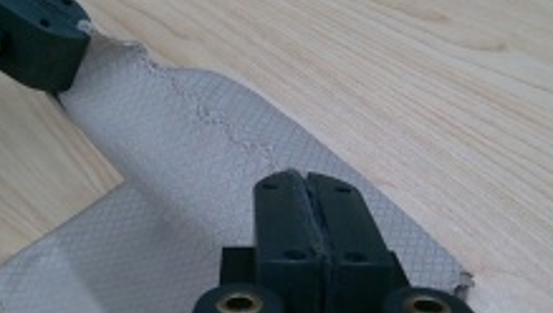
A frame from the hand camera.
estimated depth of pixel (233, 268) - 8.5 centimeters
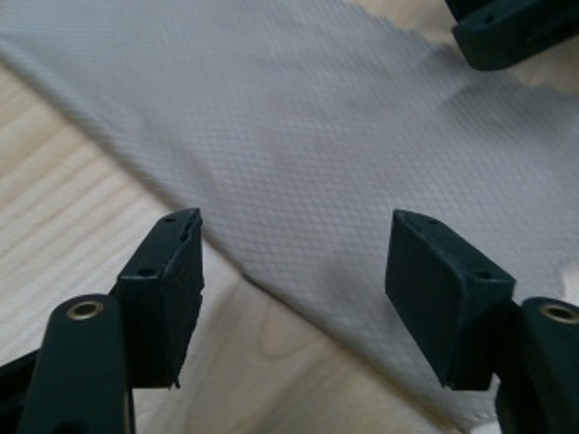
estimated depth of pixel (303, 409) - 10.6 centimeters
